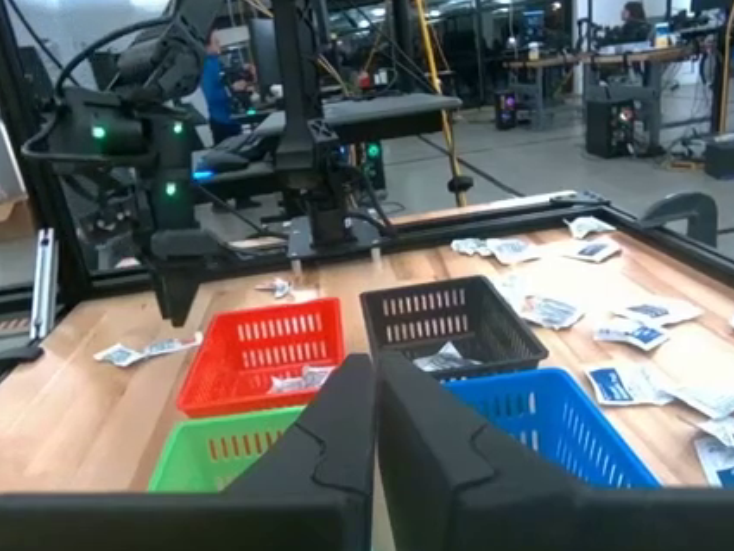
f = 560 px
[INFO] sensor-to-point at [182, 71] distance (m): 0.511
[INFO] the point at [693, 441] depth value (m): 0.359
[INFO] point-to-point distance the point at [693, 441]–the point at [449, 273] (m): 0.349
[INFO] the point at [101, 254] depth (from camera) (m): 0.767
